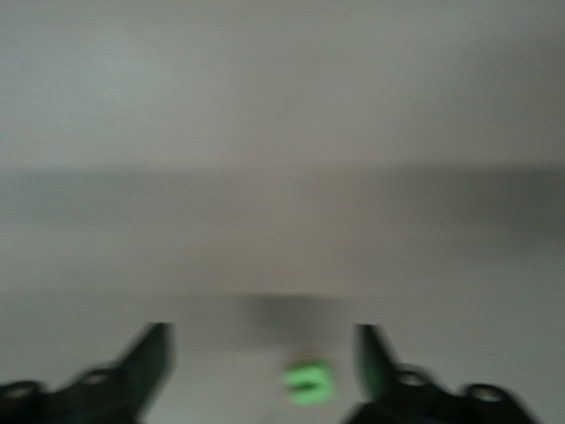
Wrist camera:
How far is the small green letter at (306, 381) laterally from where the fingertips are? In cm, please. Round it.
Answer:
right: 2 cm
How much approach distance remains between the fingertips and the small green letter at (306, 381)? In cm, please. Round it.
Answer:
4 cm
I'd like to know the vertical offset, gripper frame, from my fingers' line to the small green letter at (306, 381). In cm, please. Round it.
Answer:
down: 4 cm
